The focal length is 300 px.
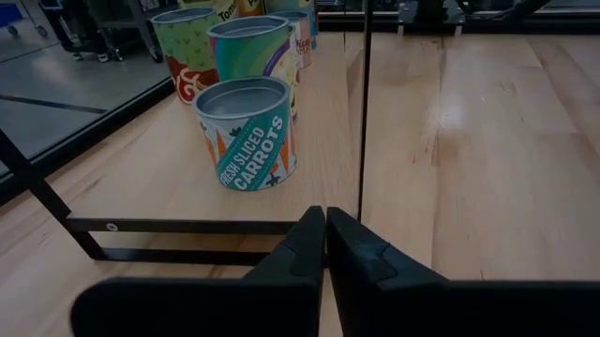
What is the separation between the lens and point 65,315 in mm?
198

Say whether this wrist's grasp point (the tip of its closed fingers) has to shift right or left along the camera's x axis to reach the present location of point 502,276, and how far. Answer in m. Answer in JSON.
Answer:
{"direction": "right", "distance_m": 0.121}

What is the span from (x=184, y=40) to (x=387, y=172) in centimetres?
23.2

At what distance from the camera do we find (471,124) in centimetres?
33.8

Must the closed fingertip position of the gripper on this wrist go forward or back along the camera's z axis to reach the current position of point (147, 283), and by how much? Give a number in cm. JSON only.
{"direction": "back", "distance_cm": 7.5}

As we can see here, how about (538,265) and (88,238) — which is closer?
(538,265)

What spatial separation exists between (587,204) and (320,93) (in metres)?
0.25

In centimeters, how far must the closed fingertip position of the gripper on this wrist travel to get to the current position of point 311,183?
10.5

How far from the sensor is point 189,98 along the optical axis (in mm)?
332

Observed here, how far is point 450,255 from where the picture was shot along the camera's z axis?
212 millimetres

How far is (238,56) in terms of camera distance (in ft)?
0.74

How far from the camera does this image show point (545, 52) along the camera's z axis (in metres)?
0.49

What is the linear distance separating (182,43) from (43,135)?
8.524 feet

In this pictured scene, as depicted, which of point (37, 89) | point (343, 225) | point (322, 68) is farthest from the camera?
point (37, 89)

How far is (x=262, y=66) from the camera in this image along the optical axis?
0.23 m

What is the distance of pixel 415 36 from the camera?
1.998 ft

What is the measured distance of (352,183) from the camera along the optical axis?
0.21m

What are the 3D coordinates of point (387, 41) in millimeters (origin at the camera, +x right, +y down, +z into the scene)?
(168, -254, 592)

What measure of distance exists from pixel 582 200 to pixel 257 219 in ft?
0.84

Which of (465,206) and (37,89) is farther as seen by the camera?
(37,89)

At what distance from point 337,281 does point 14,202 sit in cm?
35.0

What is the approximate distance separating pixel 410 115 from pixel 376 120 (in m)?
0.04

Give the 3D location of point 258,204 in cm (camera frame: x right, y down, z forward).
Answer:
(-2.9, 2.2, 20.2)

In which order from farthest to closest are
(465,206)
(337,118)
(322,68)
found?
(322,68), (337,118), (465,206)

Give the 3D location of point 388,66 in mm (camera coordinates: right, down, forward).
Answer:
(141, -170, 492)

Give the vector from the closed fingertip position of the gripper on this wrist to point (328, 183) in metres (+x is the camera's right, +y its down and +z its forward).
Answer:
(0.008, -0.010, 0.103)

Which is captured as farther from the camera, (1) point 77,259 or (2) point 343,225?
(1) point 77,259
